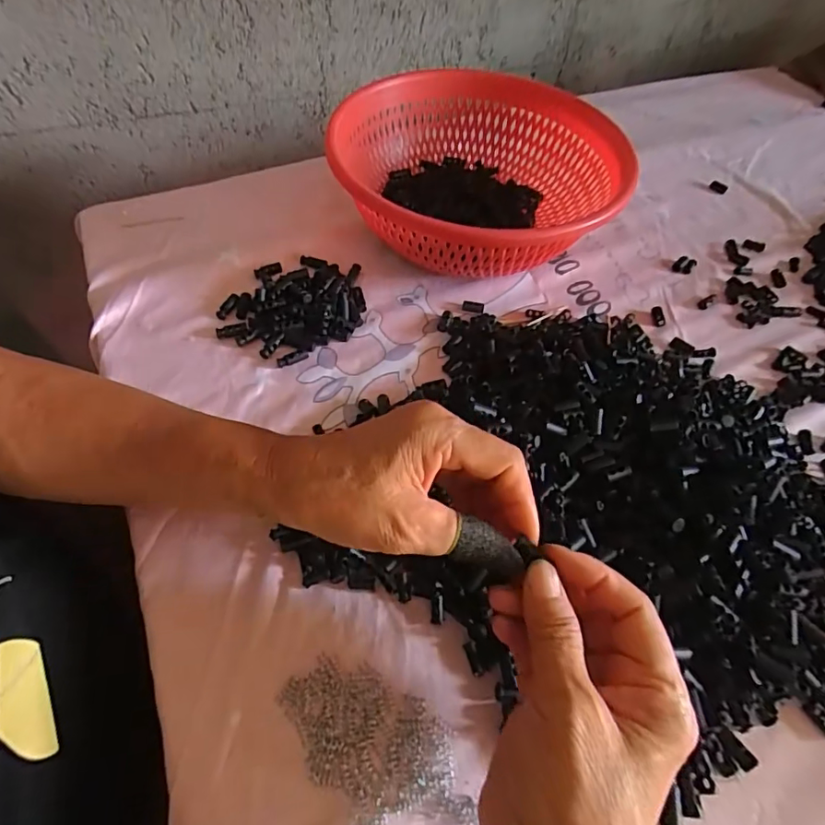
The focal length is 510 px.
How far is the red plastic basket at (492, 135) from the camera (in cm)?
47.7
